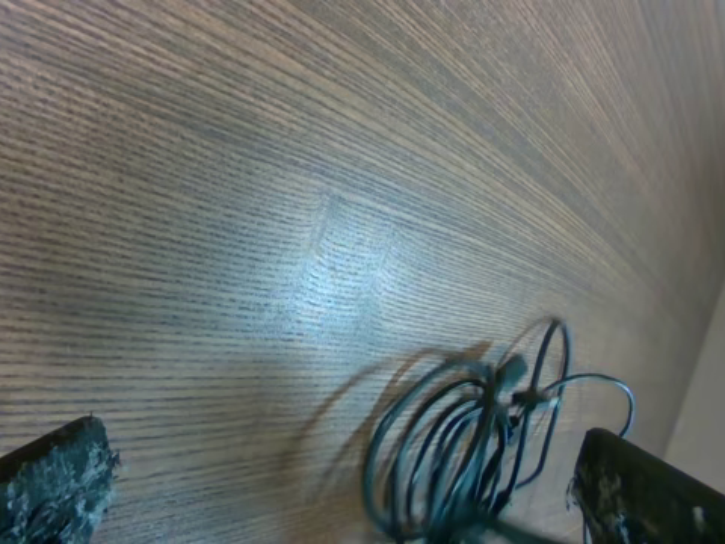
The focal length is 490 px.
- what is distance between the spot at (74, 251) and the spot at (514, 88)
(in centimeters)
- They're about 19.6 cm apart.
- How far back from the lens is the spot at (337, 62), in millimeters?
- About 152 mm from the camera.
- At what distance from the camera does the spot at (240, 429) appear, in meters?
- The spot at (240, 429) sits about 0.159 m away.
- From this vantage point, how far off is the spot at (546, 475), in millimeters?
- 399 mm or so.
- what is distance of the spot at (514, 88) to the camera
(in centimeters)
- Somewhere near 22.7 cm.
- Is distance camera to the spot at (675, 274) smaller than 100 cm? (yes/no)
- Yes
